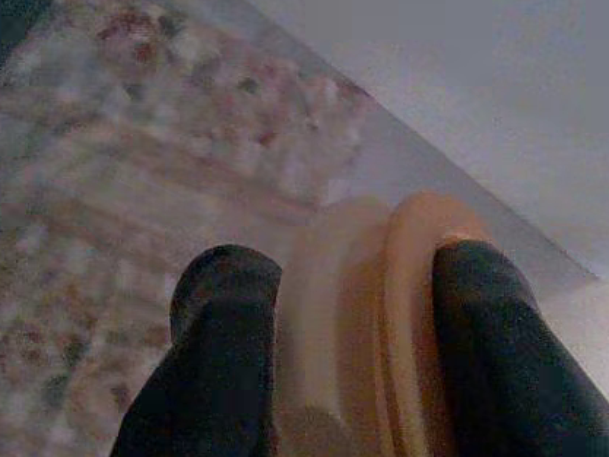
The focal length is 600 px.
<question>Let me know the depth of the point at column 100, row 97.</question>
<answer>The point at column 100, row 97 lies at roughly 631mm from the camera.</answer>
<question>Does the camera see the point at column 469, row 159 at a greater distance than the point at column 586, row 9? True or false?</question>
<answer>True</answer>
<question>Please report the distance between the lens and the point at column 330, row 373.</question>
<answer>The point at column 330, row 373 has a depth from the camera of 67mm.</answer>
